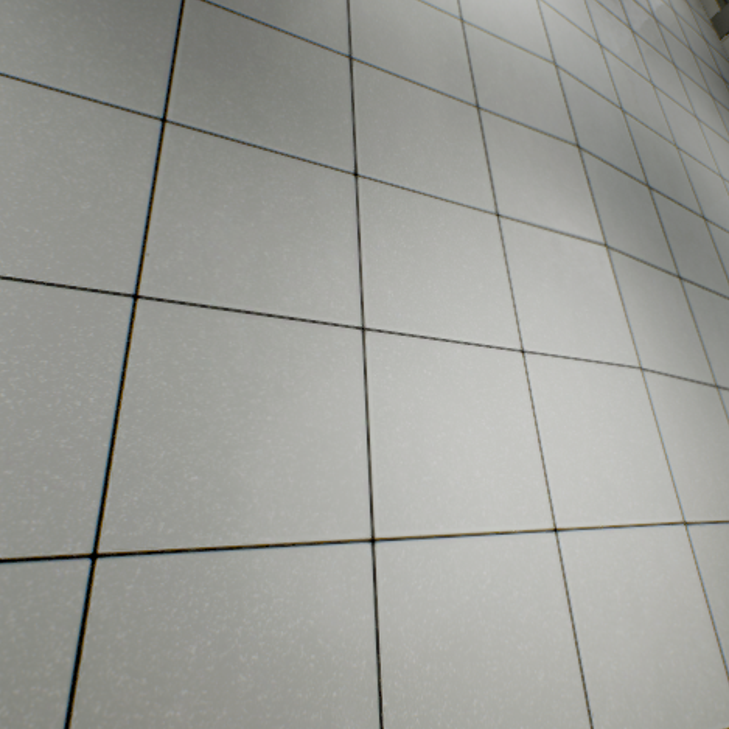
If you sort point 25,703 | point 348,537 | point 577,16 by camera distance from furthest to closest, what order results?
point 577,16 > point 348,537 > point 25,703

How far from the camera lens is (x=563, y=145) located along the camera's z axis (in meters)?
1.94

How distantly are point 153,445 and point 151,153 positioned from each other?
2.31ft

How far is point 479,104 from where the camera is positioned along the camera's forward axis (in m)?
1.82

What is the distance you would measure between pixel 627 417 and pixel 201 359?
1247 millimetres

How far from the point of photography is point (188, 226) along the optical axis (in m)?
1.19

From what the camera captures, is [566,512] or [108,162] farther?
[566,512]

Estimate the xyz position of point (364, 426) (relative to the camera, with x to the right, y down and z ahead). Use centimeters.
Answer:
(1, 14, 116)

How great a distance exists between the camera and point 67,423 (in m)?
0.95

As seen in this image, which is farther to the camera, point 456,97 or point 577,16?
point 577,16

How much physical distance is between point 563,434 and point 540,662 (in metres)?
0.57

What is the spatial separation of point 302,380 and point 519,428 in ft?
1.98

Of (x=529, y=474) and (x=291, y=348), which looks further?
(x=529, y=474)

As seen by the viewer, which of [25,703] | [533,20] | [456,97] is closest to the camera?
[25,703]

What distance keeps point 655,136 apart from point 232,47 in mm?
2232

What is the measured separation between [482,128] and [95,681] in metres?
1.86

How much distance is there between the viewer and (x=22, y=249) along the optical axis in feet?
3.40

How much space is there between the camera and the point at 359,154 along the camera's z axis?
4.87 ft

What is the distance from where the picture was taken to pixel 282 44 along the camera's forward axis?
1537 millimetres

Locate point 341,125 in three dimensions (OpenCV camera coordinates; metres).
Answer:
(-0.06, -0.72, 1.50)

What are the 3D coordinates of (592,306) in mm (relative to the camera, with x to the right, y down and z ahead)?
(787, -198, 1631)

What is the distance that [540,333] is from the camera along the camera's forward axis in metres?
1.49

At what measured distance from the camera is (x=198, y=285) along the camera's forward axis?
3.74 feet
